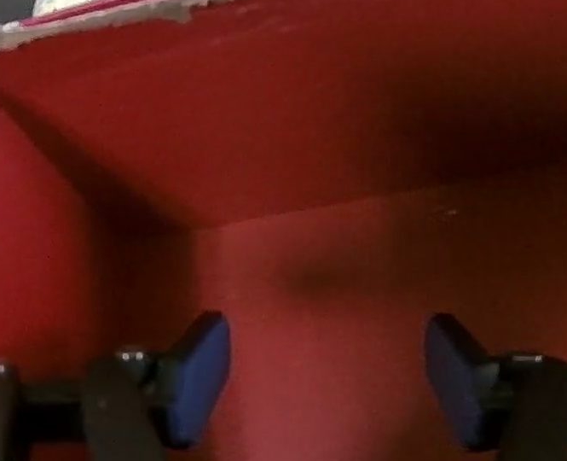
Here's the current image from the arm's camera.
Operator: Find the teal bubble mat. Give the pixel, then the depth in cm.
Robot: I don't see the teal bubble mat anywhere in the frame.
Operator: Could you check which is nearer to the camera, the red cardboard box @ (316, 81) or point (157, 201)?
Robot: the red cardboard box @ (316, 81)
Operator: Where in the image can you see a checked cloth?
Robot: I'd need a view that shows the checked cloth, and this one doesn't.
